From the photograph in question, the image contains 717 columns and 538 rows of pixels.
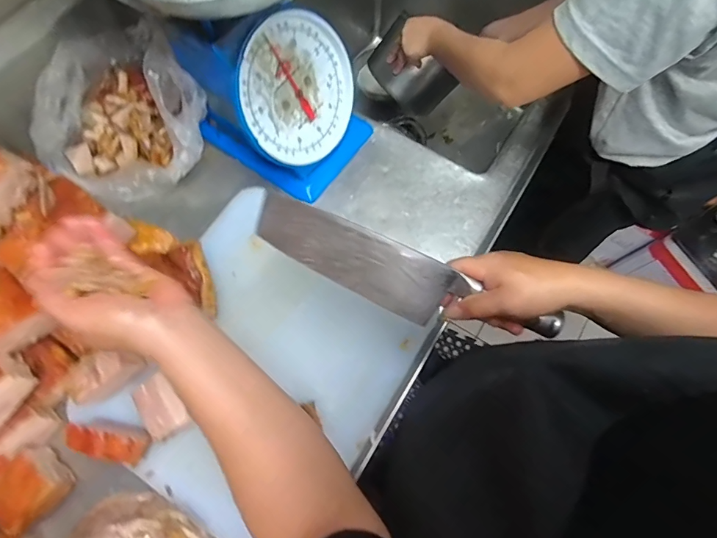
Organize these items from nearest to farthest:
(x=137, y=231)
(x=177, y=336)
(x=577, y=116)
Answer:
(x=177, y=336), (x=137, y=231), (x=577, y=116)

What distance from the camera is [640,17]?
1.419 ft

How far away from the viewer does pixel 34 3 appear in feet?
1.934

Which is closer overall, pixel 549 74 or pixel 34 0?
pixel 549 74

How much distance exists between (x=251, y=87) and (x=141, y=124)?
231 millimetres

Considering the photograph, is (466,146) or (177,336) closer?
(177,336)

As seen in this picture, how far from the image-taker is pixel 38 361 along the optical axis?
1.701 ft

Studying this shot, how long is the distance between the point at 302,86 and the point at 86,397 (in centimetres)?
48.3

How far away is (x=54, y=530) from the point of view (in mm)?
507

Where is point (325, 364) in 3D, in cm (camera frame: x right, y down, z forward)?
(-4.4, 12.6, 55.6)

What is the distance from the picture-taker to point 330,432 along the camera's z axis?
52.7 cm

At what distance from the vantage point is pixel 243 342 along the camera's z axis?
548 mm

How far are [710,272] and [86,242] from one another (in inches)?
57.45

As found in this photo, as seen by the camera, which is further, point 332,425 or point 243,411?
point 332,425

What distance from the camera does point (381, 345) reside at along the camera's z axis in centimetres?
56.6

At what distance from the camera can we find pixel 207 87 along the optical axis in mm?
597

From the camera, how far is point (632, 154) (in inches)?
23.78

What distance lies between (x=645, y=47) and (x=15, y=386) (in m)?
0.785

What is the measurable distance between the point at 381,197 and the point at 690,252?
103.8 centimetres

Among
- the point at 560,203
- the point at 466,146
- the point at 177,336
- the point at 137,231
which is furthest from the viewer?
the point at 466,146

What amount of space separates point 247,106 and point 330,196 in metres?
0.181

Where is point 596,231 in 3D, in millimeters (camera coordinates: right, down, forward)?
(444, -69, 781)

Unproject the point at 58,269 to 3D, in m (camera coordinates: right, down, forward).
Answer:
(-0.266, 0.000, 0.372)
